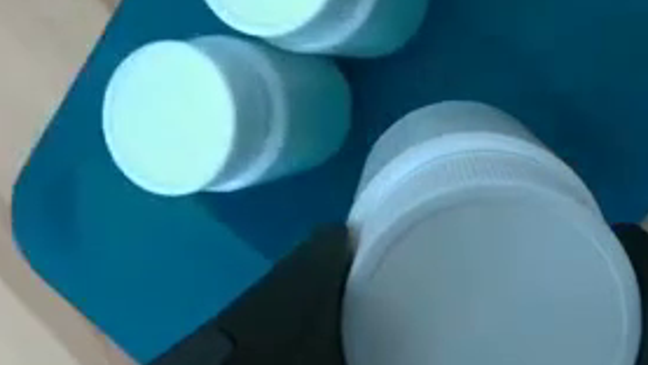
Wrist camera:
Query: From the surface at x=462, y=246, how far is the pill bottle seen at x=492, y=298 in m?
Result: 0.007 metres.
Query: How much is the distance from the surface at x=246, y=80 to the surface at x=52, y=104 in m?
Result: 0.130 metres.
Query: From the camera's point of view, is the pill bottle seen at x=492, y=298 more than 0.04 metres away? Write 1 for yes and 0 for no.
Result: 1
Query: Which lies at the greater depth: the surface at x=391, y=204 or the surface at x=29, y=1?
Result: The surface at x=29, y=1.
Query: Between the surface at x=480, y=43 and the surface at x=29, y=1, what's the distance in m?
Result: 0.165 metres.
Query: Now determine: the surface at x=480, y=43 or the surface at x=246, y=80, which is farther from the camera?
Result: The surface at x=480, y=43.
